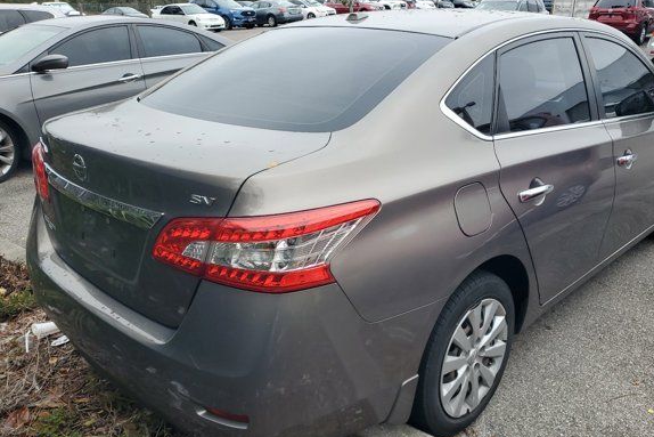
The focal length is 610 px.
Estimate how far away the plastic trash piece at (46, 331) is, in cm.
318.0
